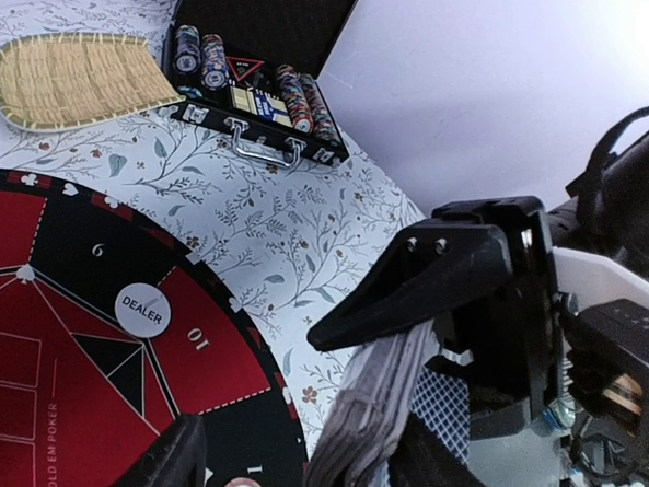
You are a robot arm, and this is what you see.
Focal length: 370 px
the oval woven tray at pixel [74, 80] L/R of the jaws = left
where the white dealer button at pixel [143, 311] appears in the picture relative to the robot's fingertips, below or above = above
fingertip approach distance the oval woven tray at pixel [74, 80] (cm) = 33.0
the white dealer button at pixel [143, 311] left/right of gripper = left
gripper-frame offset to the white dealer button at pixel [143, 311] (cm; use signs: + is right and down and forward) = [-12.3, 8.3, 16.5]
